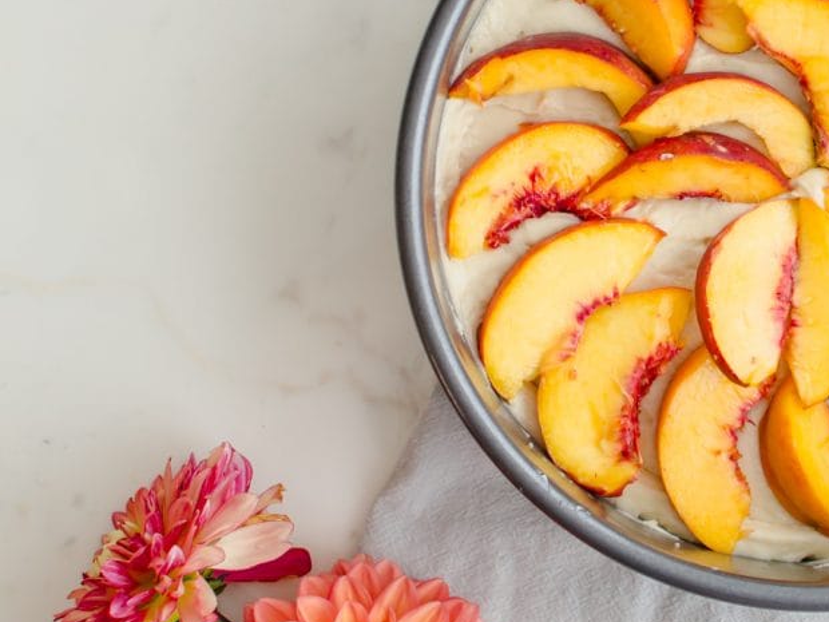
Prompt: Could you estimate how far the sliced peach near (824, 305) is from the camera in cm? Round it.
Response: 77 centimetres.

